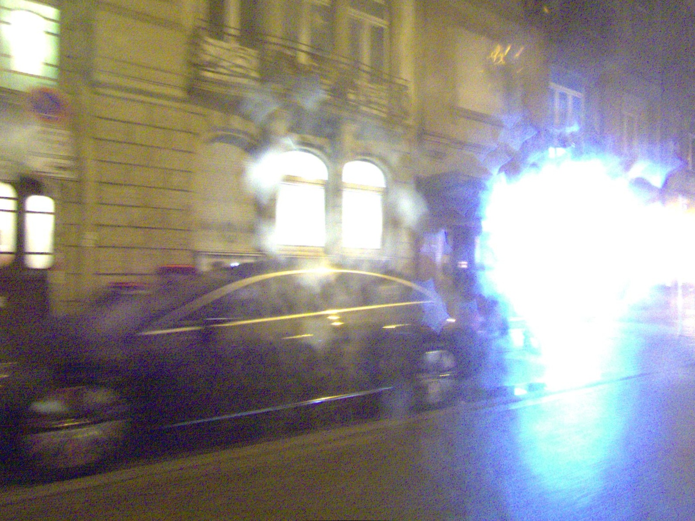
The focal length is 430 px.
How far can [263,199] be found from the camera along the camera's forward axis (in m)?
7.83

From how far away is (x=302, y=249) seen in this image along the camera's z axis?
27.6 ft

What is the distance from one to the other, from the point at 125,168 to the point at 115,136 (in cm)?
48

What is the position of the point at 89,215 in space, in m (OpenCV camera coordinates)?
(-3.84, -0.65, 6.41)

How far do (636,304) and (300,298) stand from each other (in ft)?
45.6

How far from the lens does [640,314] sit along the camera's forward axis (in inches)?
530

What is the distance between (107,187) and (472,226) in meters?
7.60

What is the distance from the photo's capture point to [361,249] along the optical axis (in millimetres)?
9134

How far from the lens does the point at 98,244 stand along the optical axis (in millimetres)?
6459

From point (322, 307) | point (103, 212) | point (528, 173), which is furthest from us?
point (528, 173)

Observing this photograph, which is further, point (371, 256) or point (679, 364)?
point (371, 256)

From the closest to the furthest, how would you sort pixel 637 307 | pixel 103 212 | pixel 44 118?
pixel 44 118 → pixel 103 212 → pixel 637 307

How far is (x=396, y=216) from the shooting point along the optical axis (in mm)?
9210

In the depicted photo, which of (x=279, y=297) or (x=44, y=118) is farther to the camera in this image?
(x=44, y=118)

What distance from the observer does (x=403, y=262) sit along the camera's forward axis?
9.29m

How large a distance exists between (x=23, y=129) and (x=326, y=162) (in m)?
5.06

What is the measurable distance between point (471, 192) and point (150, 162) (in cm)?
659

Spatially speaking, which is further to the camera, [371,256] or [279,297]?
[371,256]

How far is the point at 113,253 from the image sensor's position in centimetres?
654

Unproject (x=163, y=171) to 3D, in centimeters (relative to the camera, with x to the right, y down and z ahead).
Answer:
(-296, -137, 691)

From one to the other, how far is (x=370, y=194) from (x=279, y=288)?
4856 mm

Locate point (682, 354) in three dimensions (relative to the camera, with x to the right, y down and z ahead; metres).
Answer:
(5.89, 1.58, 7.46)

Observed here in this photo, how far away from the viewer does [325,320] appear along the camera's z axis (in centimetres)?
395
